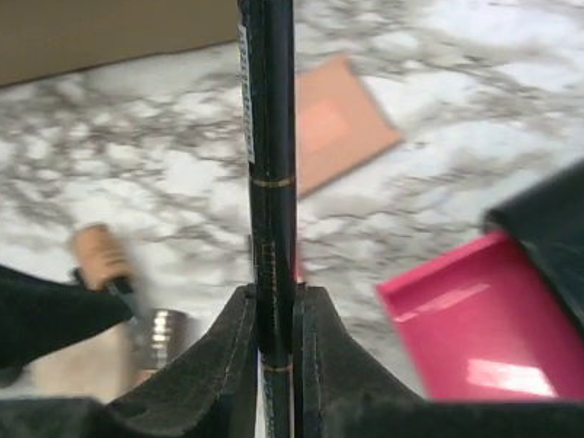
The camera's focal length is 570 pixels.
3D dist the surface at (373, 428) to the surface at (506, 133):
46.5 cm.
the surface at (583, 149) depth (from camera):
44.0 cm.
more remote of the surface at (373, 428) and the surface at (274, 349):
The surface at (274, 349).
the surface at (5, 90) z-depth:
58.5 cm.
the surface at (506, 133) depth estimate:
45.8 cm.
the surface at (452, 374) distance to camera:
27.6 cm.
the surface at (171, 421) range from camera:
6.9 cm.
